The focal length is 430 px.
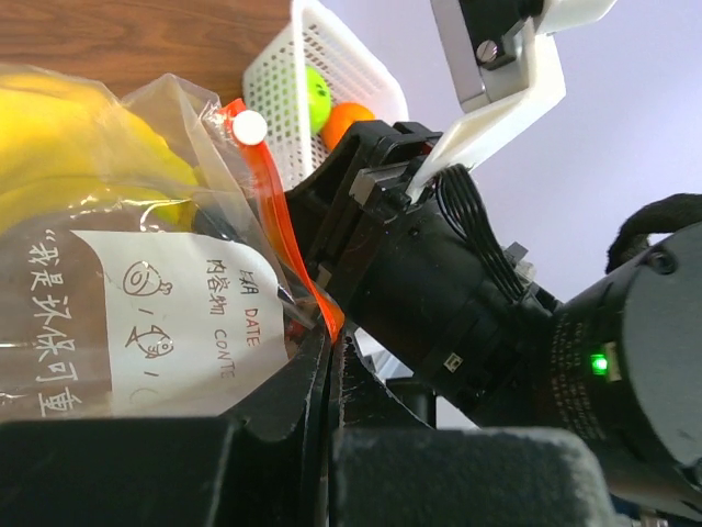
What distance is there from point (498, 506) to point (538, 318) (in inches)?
4.84

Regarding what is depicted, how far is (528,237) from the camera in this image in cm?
65.9

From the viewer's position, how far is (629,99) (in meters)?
0.545

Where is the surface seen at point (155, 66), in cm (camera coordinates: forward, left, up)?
(36.8, 17.6, 17.4)

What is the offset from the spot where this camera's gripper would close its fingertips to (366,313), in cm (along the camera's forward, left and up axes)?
(1.0, -1.1, 0.7)

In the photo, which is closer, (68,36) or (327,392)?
(327,392)

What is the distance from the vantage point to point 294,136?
1.267 ft

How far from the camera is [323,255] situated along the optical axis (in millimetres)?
162

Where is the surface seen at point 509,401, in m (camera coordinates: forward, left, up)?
(0.140, -0.050, -0.044)

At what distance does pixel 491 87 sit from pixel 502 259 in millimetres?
56

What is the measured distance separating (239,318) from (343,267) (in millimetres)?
40

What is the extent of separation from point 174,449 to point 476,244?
0.417 feet

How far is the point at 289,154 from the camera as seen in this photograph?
393 millimetres

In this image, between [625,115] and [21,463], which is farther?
[625,115]

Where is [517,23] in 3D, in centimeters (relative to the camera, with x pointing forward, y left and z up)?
(11.5, -4.3, 6.6)

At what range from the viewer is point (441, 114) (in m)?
0.653

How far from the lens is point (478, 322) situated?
0.467 ft

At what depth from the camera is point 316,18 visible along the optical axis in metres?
0.425

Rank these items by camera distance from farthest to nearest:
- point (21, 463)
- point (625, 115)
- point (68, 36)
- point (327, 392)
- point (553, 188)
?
point (553, 188), point (625, 115), point (68, 36), point (327, 392), point (21, 463)

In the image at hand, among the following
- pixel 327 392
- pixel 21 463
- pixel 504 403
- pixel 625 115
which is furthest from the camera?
pixel 625 115

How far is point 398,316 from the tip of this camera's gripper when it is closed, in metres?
0.024

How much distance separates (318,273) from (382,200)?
0.045m

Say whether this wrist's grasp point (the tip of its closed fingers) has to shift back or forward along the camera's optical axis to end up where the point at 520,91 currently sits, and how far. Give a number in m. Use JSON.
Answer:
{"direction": "back", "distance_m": 0.028}

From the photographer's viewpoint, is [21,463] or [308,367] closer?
[21,463]

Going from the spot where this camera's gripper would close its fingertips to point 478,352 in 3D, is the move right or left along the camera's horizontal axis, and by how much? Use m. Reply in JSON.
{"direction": "right", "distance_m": 0.048}

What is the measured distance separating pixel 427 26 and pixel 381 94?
139mm

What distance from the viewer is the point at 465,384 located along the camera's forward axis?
14.6 cm
